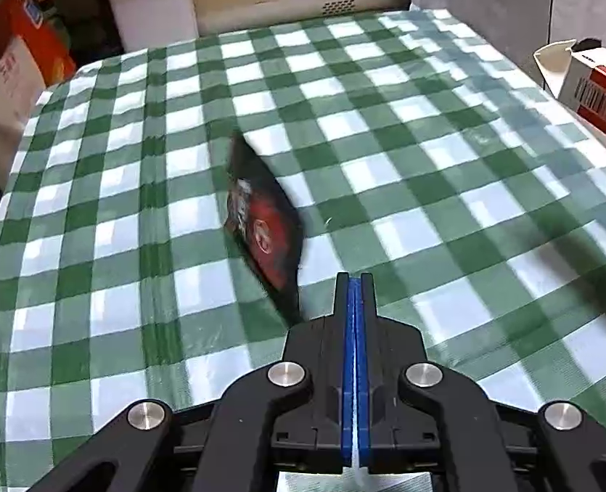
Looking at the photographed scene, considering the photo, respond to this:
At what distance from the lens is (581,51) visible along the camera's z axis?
15.6 cm

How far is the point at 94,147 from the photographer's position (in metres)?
0.347

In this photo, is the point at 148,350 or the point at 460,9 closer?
the point at 148,350

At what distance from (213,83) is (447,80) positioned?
218 millimetres

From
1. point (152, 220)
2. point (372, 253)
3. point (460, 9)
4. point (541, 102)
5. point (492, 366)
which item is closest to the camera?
point (492, 366)

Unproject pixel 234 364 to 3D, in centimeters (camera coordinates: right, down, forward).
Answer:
(-3.5, 6.0, 21.6)

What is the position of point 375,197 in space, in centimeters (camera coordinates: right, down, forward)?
(4.6, -3.1, 28.1)

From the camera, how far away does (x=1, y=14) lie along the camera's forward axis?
0.518 meters

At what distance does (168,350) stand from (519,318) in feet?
0.602

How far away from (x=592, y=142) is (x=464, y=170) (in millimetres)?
122

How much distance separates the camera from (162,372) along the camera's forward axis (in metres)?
0.216

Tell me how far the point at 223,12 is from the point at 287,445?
4.057ft

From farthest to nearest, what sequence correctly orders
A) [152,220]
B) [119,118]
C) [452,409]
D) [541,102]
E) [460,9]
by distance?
[460,9] > [119,118] > [541,102] > [152,220] > [452,409]

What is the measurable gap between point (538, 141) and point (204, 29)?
106.8 cm

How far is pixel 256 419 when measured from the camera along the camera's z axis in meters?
0.073

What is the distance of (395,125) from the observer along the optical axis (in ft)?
1.073

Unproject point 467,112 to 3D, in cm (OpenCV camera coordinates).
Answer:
(13.2, -10.6, 32.9)

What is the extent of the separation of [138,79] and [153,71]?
1.9cm

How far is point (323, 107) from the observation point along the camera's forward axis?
0.351 meters

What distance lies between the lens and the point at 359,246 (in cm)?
25.7

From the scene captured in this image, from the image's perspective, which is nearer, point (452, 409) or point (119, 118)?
point (452, 409)

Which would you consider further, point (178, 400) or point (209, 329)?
point (209, 329)

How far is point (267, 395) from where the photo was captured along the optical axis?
7.9 cm
